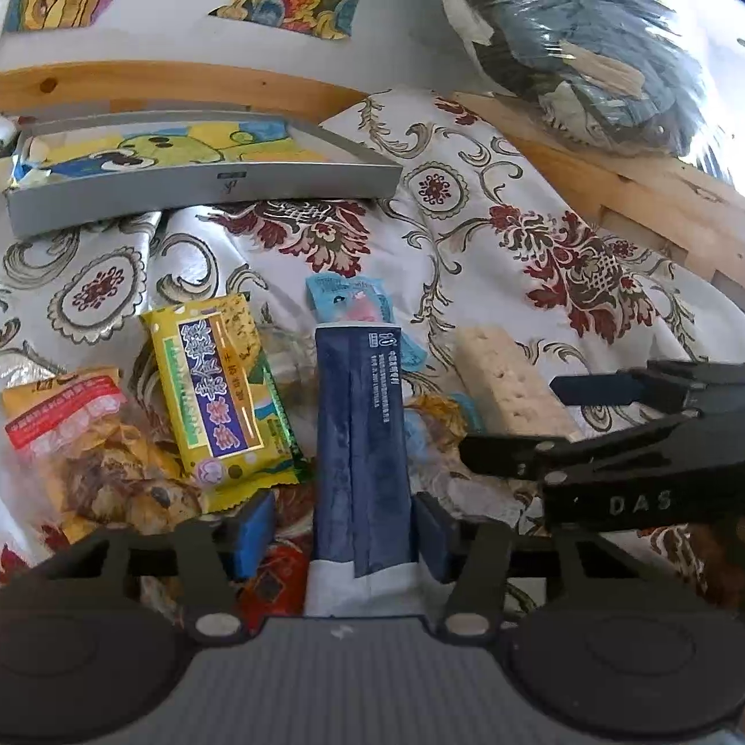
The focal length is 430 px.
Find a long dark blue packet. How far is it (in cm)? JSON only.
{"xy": [363, 485], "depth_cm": 15.6}
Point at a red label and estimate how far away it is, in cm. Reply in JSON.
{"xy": [51, 412], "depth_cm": 15.7}
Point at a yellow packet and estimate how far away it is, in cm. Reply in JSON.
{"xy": [232, 433], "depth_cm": 18.1}
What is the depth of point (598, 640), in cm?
4.8
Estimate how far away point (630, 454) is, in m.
0.113
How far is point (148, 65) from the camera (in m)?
0.354
